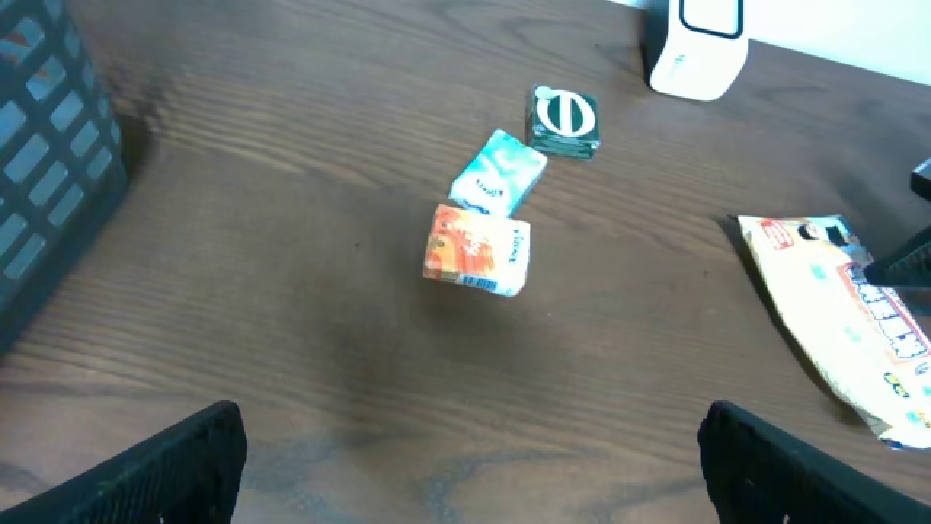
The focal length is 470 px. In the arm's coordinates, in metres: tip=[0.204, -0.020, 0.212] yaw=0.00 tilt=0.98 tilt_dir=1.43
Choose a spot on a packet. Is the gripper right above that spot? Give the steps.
Packet: at (848, 319)
Going straight down, the gripper lands at: (392, 492)
Offset right in the image ≈ 0.352 m
Offset up in the image ≈ 0.129 m
Image right, in the arm's axes = (cos(yaw), sin(yaw)) = (cos(0.00), sin(0.00)) = (1.000, 0.000)
Image up, in the arm's axes = (-sin(yaw), cos(yaw)) = (0.000, 1.000)
Move = offset right × image right + offset up × image up = 0.352 × (1.000, 0.000) + 0.129 × (0.000, 1.000) = (0.352, 0.129) m
New position = tip + move = (0.204, -0.020) + (0.352, 0.129) = (0.556, 0.109) m
Length of the move = √(0.352² + 0.129²) = 0.375 m
Lined up (within 0.02 m)? 0.375 ≥ 0.02, so no
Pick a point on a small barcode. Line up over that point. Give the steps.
Small barcode: at (486, 284)
Going straight down, the gripper lands at: (392, 492)
Offset right in the image ≈ 0.055 m
Offset up in the image ≈ 0.138 m
Image right, in the arm's axes = (cos(yaw), sin(yaw)) = (cos(0.00), sin(0.00)) = (1.000, 0.000)
Image up, in the arm's axes = (-sin(yaw), cos(yaw)) = (0.000, 1.000)
Move = offset right × image right + offset up × image up = 0.055 × (1.000, 0.000) + 0.138 × (0.000, 1.000) = (0.055, 0.138) m
New position = tip + move = (0.204, -0.020) + (0.055, 0.138) = (0.259, 0.118) m
Length of the move = √(0.055² + 0.138²) = 0.149 m
Lined up already (within 0.02 m)? 0.149 ≥ 0.02, so no
